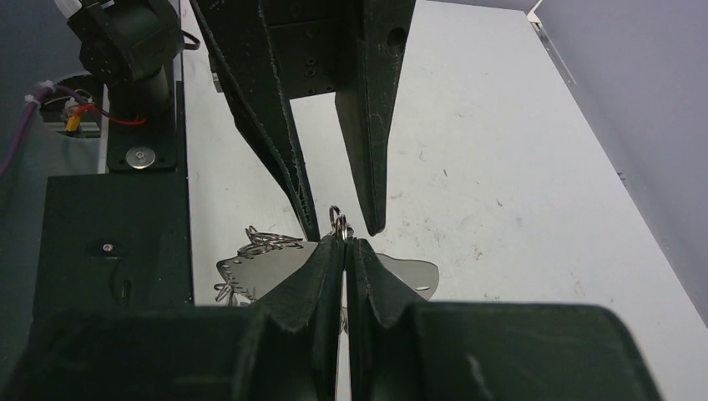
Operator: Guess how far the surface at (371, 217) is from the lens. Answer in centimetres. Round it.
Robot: Its depth is about 16 centimetres.
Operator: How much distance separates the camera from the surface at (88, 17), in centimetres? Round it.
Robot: Roughly 31 centimetres from the viewpoint.
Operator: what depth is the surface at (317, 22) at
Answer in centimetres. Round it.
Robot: Approximately 14 centimetres.
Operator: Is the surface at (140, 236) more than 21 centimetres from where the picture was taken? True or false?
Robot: true
